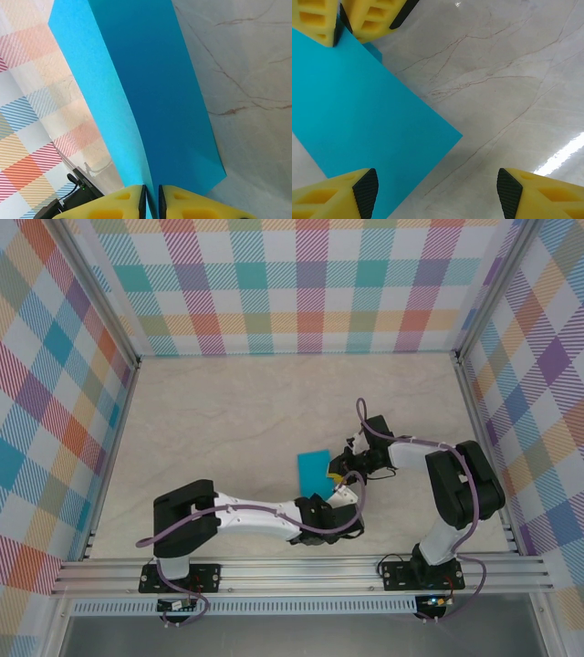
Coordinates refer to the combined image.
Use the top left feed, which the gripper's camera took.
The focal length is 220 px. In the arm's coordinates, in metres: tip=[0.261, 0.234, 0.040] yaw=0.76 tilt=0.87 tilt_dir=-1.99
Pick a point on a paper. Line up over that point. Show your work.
Paper: pixel (157, 102)
Spot straight below the gripper: (151, 195)
Gap right in the image: about -0.013 m (measured parallel to the ground, though from here the point appears right of the landing spot)
Gap up in the image: about 0.036 m
Image right, in the arm's axes = (cos(yaw), sin(yaw)) = (cos(0.76), sin(0.76)) = (0.725, 0.689)
Image up, in the arm's axes = (-sin(yaw), cos(yaw)) = (-0.689, 0.725)
Move = gap right * image right + gap up * image up = -0.013 * (0.725, 0.689) + 0.036 * (-0.689, 0.725) = (-0.034, 0.017) m
New position = tip + move = (0.261, 0.234) + (-0.034, 0.017) = (0.227, 0.251) m
Distance to move = sqrt((-0.034)^2 + 0.017^2) = 0.038 m
Lined up before moving (within 0.02 m)? 0.038 >= 0.02, so no
